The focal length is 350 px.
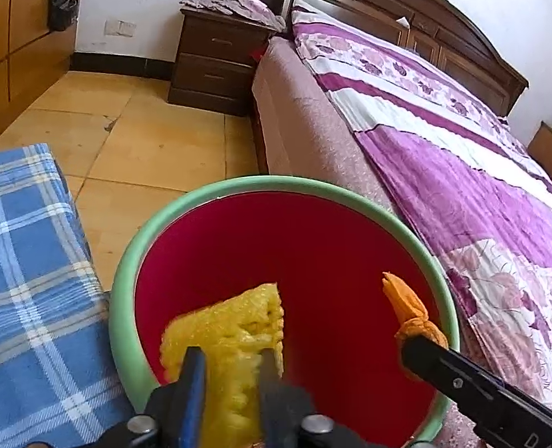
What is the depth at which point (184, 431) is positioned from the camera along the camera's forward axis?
0.222ft

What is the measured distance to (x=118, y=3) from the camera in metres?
1.54

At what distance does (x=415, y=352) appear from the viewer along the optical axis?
0.527 feet

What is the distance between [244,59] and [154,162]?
0.72 metres

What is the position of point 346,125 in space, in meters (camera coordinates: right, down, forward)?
(0.185, -0.256, 0.872)

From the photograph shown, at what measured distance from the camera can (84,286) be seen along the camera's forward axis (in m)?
0.20

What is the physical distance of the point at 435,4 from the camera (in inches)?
66.71

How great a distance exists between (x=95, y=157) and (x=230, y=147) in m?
0.59

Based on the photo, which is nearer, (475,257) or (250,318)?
(250,318)

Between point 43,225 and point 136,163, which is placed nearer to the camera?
point 43,225

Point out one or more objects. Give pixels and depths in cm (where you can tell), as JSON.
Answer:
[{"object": "yellow foam net", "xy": [235, 330]}, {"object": "red trash bin", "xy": [150, 255], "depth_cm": 20.9}, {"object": "dark wood-framed bed", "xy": [423, 118]}, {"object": "tiled orange-brown floor", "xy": [133, 141], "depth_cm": 133.4}, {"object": "dark nightstand", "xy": [216, 61], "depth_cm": 156.6}]

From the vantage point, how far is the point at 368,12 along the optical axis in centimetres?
168.1

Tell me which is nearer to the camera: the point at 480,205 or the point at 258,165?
the point at 480,205

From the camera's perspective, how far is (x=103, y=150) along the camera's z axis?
1.23 metres

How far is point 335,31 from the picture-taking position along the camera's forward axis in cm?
155.3

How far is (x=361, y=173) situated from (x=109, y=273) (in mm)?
677

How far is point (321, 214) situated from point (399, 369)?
0.495ft

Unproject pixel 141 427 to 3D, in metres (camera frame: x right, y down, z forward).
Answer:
(-0.030, 0.046, 0.066)
